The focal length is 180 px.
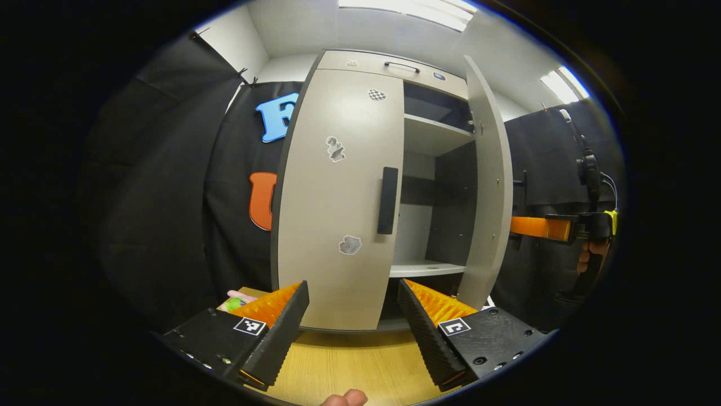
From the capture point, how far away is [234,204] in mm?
657

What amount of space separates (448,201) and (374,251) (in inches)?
14.43

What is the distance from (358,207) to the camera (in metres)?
0.34

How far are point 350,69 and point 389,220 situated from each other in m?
0.44

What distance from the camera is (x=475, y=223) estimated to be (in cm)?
39.9

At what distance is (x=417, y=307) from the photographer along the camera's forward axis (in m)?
0.10

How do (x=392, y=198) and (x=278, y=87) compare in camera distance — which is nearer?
(x=392, y=198)

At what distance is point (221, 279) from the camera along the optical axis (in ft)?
2.04

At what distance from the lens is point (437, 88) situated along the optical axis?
1.241 ft

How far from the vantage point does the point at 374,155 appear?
34.6 centimetres

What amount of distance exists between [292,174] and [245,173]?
0.52m

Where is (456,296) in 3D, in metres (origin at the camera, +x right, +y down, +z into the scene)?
(0.276, 0.290, 0.395)

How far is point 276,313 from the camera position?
85 millimetres

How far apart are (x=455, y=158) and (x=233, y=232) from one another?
3.095 ft

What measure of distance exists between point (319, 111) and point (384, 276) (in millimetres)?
418

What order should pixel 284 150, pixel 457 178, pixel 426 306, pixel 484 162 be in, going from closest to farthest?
pixel 426 306
pixel 284 150
pixel 484 162
pixel 457 178

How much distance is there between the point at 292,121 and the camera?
318 mm

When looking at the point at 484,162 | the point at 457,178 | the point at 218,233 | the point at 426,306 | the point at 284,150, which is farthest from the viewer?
the point at 218,233

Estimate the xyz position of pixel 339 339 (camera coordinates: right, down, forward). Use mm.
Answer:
(-56, 433, 380)

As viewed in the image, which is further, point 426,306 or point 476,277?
point 476,277

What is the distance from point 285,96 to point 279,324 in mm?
1027

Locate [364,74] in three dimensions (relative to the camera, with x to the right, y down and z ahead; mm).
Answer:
(13, -381, 344)
